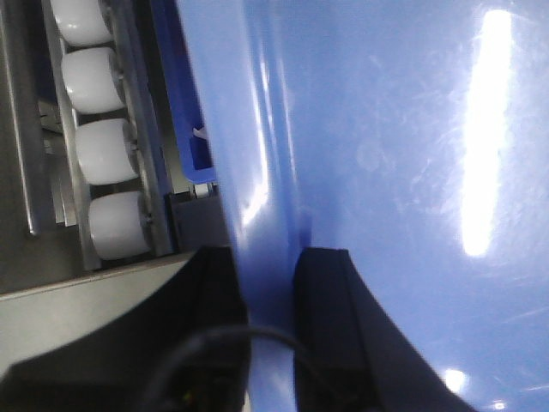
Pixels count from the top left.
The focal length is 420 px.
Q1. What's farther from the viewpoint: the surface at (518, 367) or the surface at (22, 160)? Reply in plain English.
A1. Of the surface at (518, 367) and the surface at (22, 160), the more remote from the camera is the surface at (22, 160).

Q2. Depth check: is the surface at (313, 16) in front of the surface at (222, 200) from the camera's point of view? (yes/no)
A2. no

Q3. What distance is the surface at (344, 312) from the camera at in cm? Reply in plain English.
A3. From where the picture was taken, the surface at (344, 312) is about 8.3cm away.

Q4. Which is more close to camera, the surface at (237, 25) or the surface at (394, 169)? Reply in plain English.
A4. Weighing the surface at (237, 25) against the surface at (394, 169) for camera distance, the nearer is the surface at (237, 25).

